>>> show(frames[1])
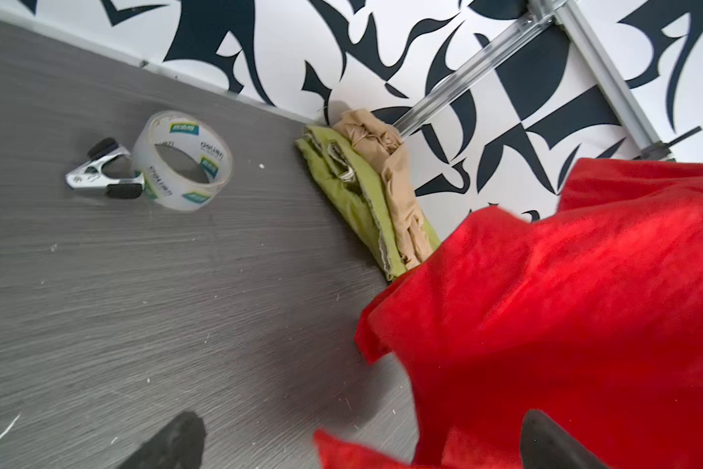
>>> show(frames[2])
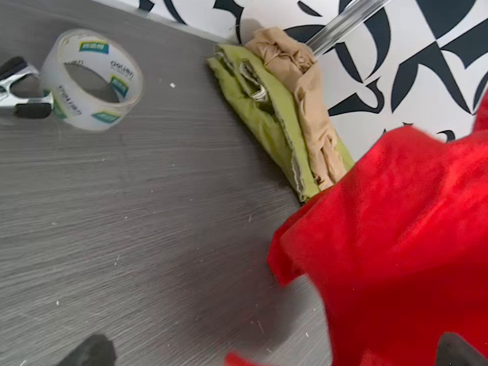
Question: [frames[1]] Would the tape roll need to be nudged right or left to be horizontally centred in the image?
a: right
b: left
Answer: a

